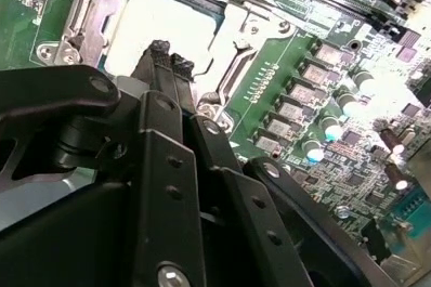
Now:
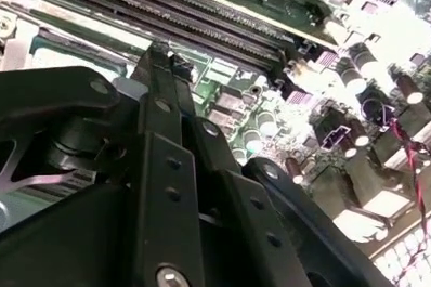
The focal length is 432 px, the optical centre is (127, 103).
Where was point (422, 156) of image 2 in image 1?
out of view
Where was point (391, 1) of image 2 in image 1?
out of view
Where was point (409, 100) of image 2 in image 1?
out of view
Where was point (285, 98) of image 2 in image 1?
[397, 40]
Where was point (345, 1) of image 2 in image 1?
out of view
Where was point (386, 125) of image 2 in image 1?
out of view
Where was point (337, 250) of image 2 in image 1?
on the gripper
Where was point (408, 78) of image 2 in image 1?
out of view
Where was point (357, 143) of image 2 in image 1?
out of view
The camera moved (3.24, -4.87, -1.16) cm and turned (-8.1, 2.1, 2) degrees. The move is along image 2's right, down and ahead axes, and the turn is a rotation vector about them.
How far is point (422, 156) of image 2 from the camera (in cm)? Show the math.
Match in image 1: out of view, so can't triangulate
Depth ≈ 19.0 cm
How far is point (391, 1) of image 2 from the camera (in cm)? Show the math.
Match in image 1: out of view, so can't triangulate
Depth ≈ 15.3 cm
